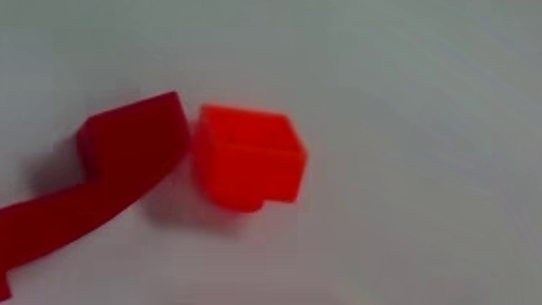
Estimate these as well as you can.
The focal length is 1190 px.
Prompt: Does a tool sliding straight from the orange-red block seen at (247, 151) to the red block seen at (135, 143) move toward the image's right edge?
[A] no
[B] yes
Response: [A] no

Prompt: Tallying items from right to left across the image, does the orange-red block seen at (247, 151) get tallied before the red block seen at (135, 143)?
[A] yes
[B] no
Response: [A] yes

